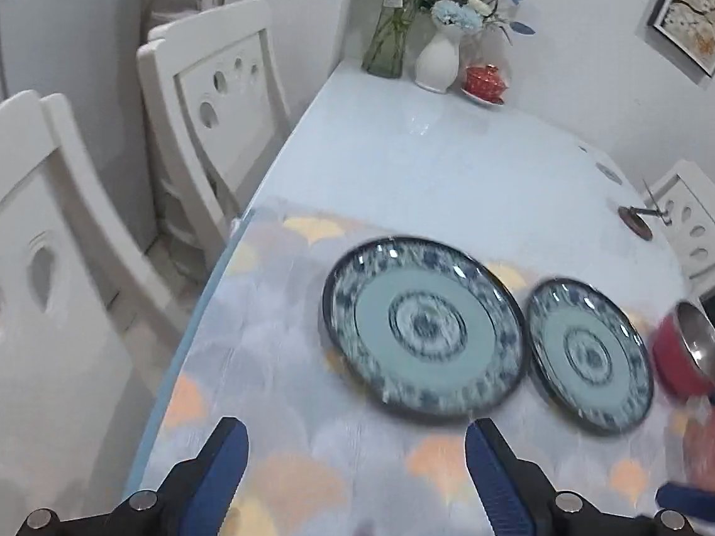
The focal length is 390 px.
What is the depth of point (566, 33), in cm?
59.3
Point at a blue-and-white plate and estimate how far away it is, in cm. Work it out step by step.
Pixel: (421, 322)
Opposite edges: (352, 250), (499, 401)
Size in pixels = √((499 − 352)² + (401 − 250)²) = 211 px
Real size ≈ 16.4 cm
Depth = focal length × real size / size in pixels = 390 × 16.4 / 211 = 30.3 cm
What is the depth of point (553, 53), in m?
0.646
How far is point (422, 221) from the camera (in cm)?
40.3
